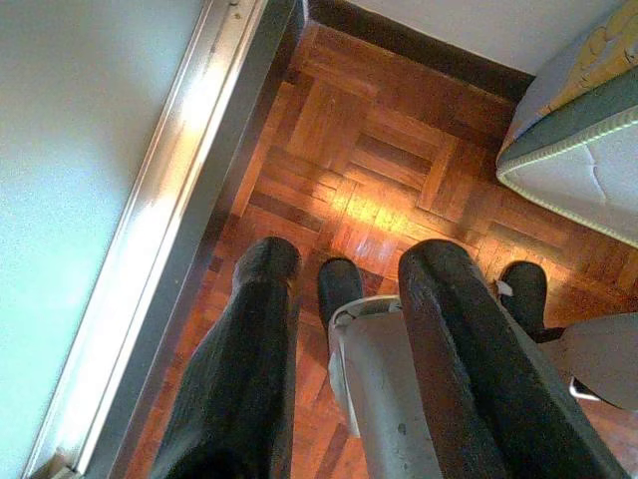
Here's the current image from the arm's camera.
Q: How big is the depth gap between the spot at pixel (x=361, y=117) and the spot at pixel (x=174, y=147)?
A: around 118 mm
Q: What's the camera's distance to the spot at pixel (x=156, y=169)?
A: around 532 mm
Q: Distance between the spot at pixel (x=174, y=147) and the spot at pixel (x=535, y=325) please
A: around 586 mm
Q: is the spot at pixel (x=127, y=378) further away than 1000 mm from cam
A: no
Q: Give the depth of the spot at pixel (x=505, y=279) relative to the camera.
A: around 644 mm
